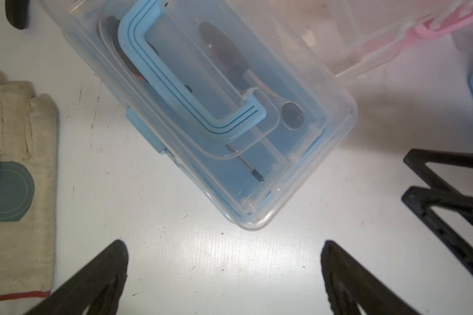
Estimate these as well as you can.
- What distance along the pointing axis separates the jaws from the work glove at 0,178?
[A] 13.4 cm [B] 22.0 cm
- [A] 13.4 cm
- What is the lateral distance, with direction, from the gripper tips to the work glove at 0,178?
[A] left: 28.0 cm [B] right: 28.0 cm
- [A] left: 28.0 cm
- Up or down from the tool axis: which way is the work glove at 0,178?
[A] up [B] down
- [B] down
